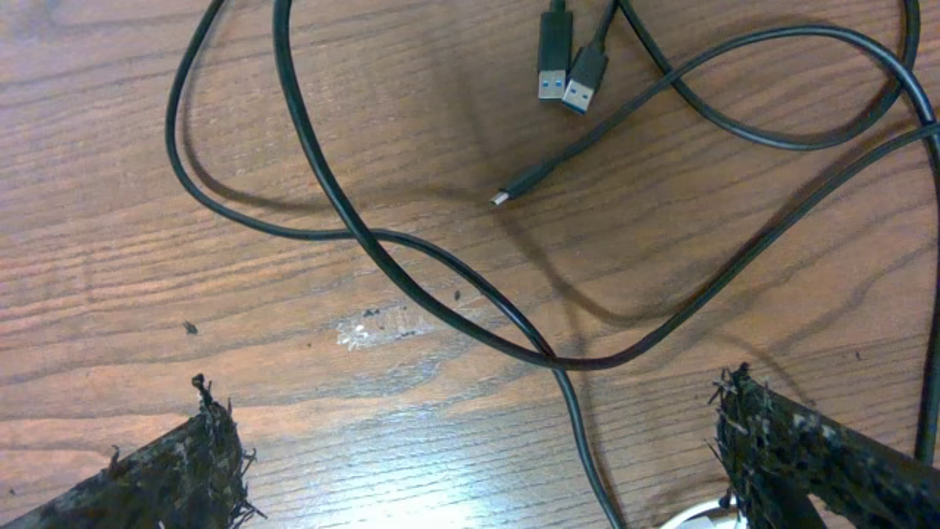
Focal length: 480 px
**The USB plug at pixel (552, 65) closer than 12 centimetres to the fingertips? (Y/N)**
N.

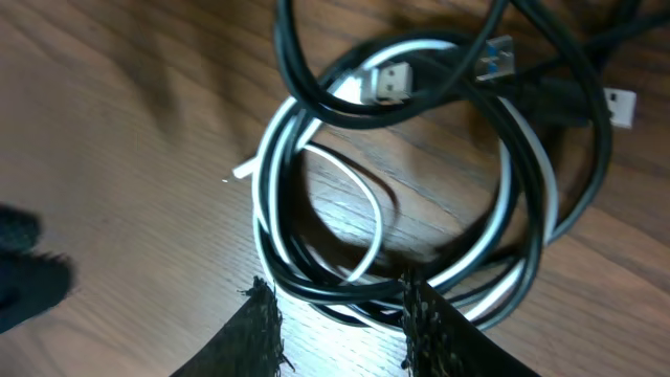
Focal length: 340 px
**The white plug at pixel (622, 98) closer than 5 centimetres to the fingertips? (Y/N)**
N.

